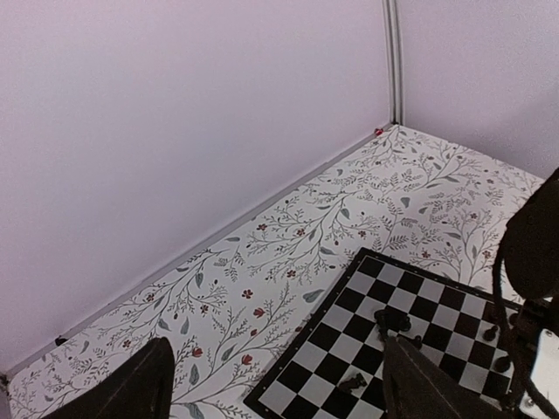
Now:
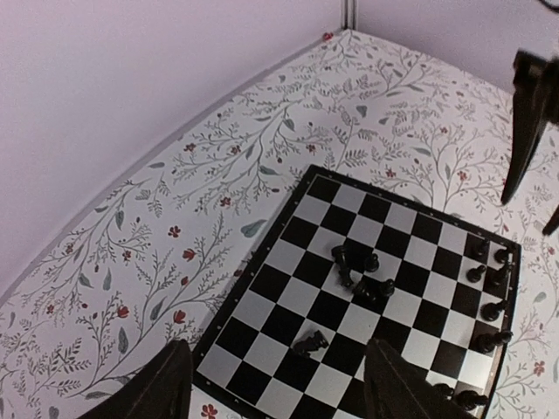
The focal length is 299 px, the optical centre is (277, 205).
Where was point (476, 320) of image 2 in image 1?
[489, 371]
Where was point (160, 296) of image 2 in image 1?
[231, 343]
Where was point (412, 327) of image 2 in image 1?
hidden
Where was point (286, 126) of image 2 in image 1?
[342, 214]
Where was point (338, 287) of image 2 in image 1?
[377, 342]
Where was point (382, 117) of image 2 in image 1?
[421, 207]
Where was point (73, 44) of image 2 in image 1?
[174, 132]
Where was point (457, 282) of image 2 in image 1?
[474, 340]
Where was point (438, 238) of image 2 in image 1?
[460, 306]
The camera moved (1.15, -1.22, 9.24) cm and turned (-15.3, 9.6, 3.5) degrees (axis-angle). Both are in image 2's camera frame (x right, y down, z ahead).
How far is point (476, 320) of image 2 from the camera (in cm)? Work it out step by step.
Same point in image 1: (489, 371)
Lens distortion: too large to triangulate
Estimated depth ≈ 23.3 cm
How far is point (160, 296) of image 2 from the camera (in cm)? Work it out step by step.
Same point in image 1: (231, 343)
Lens distortion: too large to triangulate
Estimated depth ≈ 30.6 cm
